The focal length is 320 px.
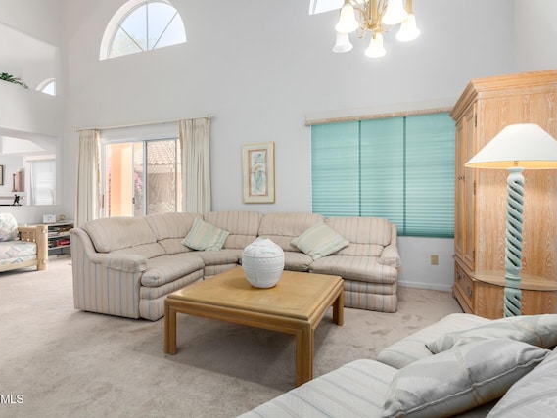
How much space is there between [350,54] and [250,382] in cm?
382

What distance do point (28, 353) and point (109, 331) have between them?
1.76 ft

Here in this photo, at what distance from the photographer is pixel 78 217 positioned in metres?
5.67

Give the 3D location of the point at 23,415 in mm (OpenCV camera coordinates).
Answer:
(-1267, 1028, 1544)

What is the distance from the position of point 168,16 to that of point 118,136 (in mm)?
2181

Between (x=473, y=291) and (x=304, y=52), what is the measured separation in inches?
134

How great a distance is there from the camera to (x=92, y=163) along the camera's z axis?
5.57 meters

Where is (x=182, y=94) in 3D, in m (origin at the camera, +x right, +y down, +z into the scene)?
(-1.51, -1.80, 4.97)

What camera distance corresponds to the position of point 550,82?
93.9 inches

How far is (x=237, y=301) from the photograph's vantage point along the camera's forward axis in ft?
6.66

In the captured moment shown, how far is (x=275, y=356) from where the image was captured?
85.0 inches

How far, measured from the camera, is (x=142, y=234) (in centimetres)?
369

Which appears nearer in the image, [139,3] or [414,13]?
[414,13]

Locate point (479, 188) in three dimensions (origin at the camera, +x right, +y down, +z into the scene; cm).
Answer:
(160, -16, 262)

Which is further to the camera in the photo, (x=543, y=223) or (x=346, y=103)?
(x=346, y=103)

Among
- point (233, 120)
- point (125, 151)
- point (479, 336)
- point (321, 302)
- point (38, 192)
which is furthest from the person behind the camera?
point (38, 192)

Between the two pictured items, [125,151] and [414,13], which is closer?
[414,13]

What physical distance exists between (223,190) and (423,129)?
2.80 meters

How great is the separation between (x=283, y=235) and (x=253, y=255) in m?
1.87

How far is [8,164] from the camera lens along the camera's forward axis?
8.63 metres

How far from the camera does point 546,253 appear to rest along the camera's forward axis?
95.2 inches

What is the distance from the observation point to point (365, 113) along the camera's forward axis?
398 cm

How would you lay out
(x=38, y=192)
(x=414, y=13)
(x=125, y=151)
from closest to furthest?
1. (x=414, y=13)
2. (x=125, y=151)
3. (x=38, y=192)
